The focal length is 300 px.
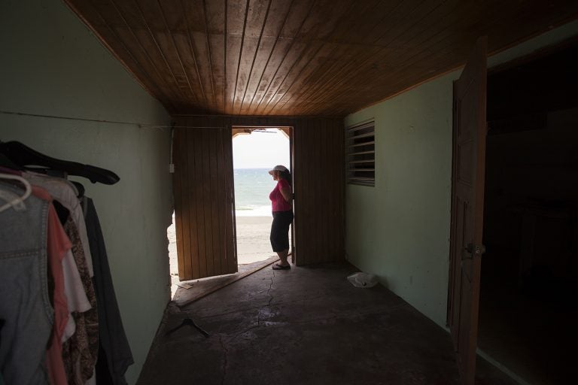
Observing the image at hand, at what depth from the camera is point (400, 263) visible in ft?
11.8

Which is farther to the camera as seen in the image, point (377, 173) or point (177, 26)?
point (377, 173)

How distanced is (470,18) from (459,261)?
5.69 feet

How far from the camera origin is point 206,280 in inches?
174

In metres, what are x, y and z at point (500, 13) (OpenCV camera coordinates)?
(1.18, -1.00, 1.66)

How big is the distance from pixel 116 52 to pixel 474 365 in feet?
10.2

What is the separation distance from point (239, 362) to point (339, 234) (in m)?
2.94

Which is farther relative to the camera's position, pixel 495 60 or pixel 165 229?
pixel 165 229

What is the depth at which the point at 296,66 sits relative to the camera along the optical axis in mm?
2398

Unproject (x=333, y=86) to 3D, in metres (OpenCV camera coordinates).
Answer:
(0.45, -1.09, 3.05)

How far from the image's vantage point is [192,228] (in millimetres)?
4340

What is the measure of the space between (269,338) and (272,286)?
4.11ft

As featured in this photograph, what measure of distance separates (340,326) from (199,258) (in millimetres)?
2351

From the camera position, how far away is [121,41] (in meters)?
1.85

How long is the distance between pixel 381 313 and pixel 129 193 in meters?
2.80

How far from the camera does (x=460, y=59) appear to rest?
2.39 meters

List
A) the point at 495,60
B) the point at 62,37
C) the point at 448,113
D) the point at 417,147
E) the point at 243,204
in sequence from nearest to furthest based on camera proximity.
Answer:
the point at 62,37
the point at 495,60
the point at 448,113
the point at 417,147
the point at 243,204

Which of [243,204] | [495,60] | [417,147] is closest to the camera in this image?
[495,60]

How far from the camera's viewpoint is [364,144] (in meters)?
4.31

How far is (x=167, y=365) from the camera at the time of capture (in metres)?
2.50

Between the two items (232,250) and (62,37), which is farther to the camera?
(232,250)

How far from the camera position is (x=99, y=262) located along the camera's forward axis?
115 cm

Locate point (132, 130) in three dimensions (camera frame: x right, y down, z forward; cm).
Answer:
(-128, -51, 242)
